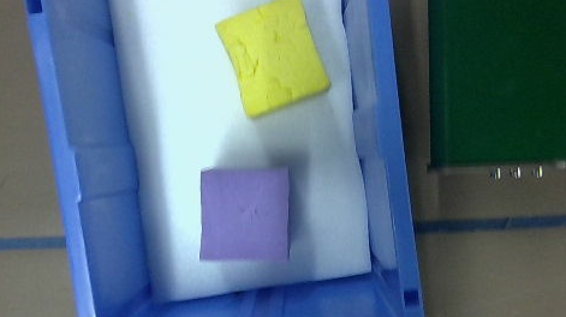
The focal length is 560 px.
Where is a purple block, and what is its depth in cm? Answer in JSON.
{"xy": [245, 213], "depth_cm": 36.5}
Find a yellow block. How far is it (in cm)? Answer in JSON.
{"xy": [272, 53], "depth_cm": 36.3}
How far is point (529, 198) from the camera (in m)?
0.449
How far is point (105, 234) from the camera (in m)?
0.359
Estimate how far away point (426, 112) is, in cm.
44.4
